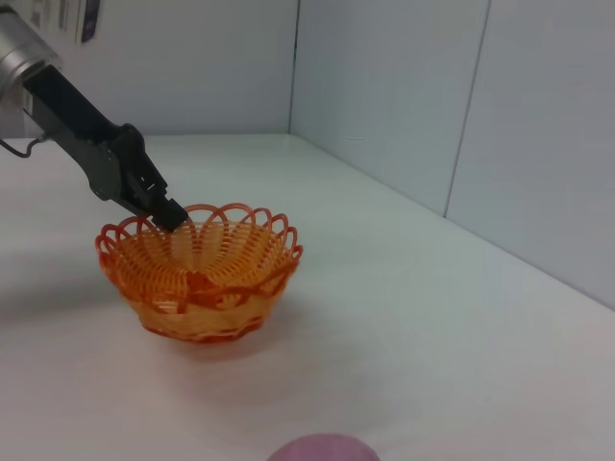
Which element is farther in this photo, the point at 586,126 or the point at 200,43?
the point at 200,43

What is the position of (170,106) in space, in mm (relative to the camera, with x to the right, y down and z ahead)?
(-214, -188, 874)

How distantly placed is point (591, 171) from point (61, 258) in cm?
44.7

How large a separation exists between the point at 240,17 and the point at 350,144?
0.258m

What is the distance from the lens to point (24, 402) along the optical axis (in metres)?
0.322

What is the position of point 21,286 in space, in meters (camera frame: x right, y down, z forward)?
(-0.216, 0.041, 0.434)

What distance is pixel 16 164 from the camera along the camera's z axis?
689mm

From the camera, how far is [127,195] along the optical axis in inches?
15.74

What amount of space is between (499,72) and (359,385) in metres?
0.361

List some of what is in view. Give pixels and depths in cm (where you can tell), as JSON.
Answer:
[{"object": "basket", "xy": [200, 274], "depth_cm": 42.7}, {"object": "peach", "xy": [322, 448]}]

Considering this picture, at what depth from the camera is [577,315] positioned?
482mm

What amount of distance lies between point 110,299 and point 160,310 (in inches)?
4.44

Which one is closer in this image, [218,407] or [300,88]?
[218,407]

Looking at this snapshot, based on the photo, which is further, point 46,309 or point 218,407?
point 46,309

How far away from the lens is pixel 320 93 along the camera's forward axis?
877mm

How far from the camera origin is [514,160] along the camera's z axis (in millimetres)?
567

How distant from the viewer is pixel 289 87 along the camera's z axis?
95.1 cm

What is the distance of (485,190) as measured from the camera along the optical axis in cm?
60.5
